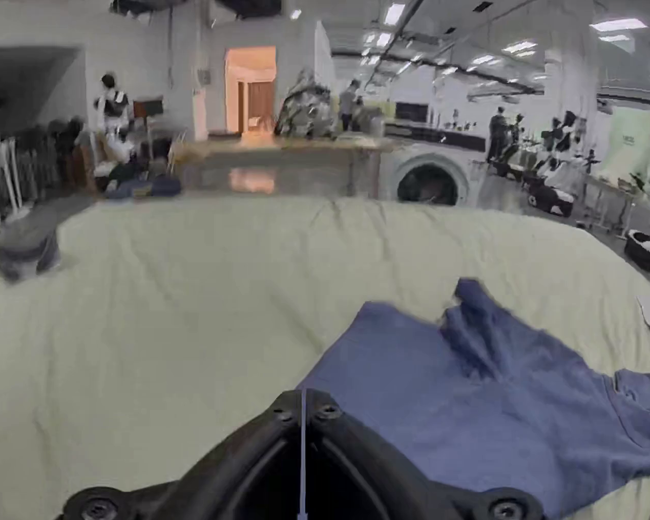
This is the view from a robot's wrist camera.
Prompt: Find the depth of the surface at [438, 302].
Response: 0.478 meters

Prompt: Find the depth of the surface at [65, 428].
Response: 0.191 meters

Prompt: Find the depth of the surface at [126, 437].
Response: 0.211 meters

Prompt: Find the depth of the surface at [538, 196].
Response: 3.487 meters

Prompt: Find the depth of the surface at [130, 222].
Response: 0.651 meters

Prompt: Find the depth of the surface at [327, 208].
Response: 0.869 meters

